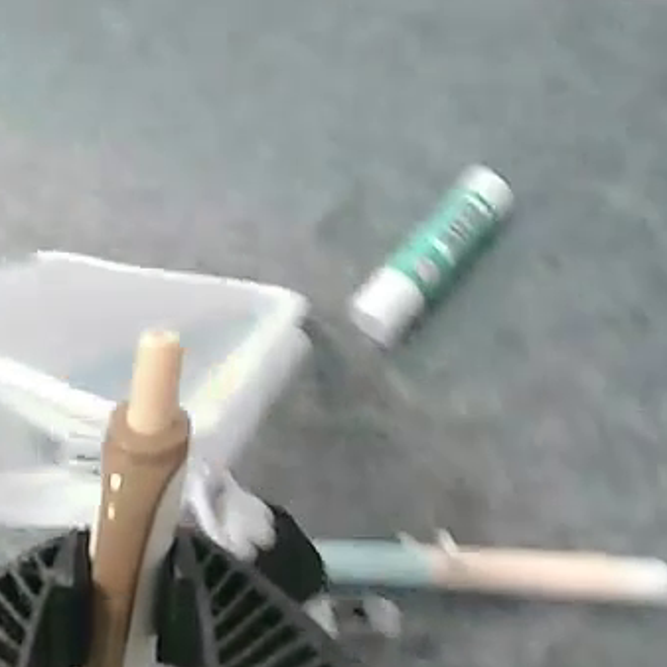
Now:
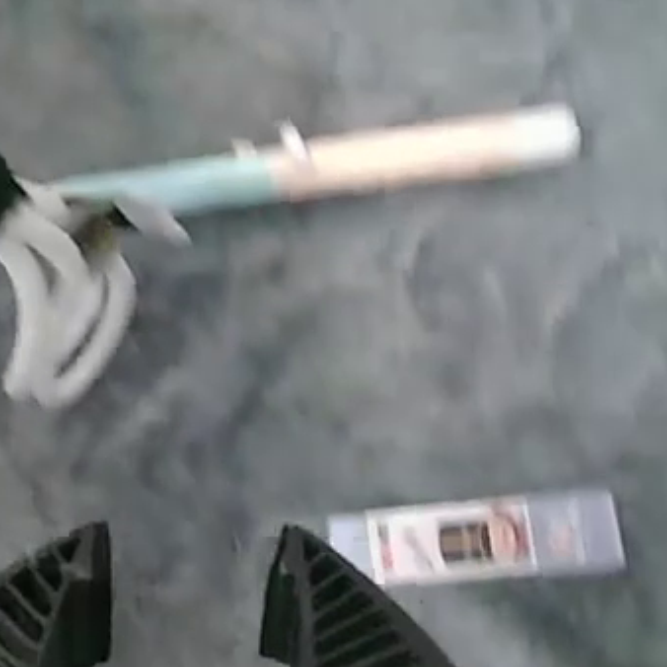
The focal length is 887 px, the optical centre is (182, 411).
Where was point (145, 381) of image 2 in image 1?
out of view
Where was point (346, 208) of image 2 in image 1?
[487, 603]
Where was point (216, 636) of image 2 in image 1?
out of view
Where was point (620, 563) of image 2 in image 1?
out of view
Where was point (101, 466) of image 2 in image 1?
out of view
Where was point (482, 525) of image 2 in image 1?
out of view
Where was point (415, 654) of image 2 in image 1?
on the gripper
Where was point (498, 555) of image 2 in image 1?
out of view
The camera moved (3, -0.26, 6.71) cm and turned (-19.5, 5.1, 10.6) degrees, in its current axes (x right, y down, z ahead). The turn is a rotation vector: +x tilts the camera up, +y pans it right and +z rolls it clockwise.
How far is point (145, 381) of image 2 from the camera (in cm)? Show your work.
Same point in image 1: out of view, so can't triangulate
Depth by eye ≈ 23.3 cm
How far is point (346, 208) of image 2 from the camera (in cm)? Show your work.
Same point in image 1: (487, 603)
Lens distortion: small
Without the rotation = (487, 603) rotated by (19.5, -5.1, -10.6) degrees = (401, 248)
Parallax in x = 401 - 346 = 55 px
Pixels from centre = 401 - 182 = 219 px
Depth = (focal length * move right - pixels from centre * move ahead) / parallax = (887 * 3 - 219 * 6.71) / 55 = (2661 - 1469.49) / 55 = 1191.51 / 55 = 21.7 cm
